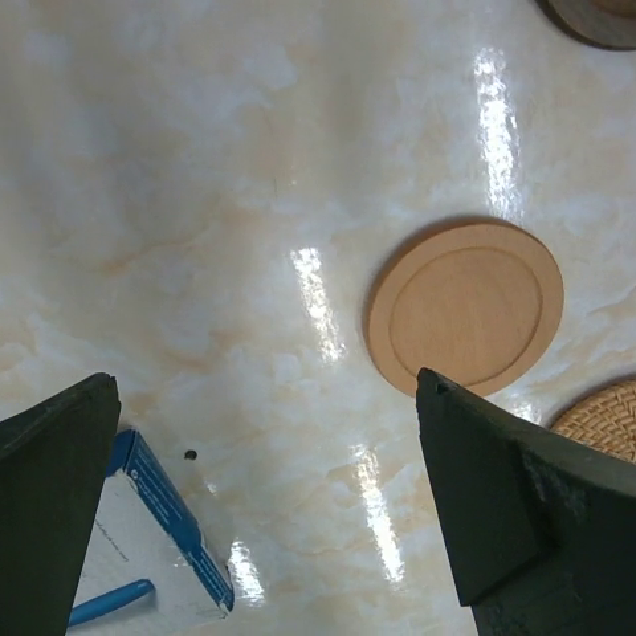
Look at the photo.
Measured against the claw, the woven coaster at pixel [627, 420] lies right.
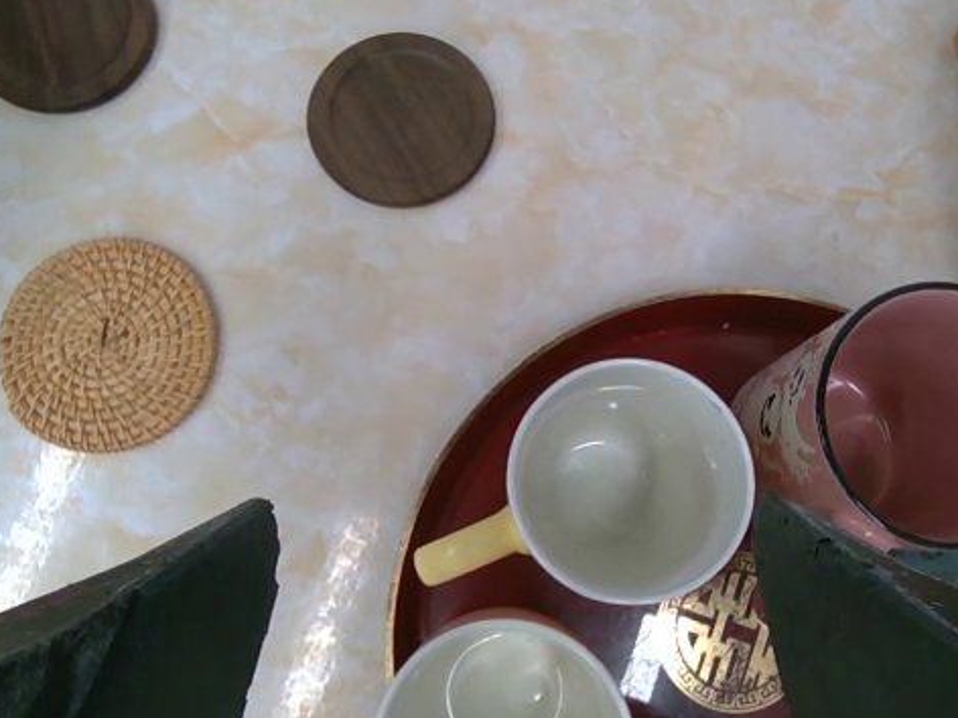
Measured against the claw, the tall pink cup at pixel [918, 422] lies right.
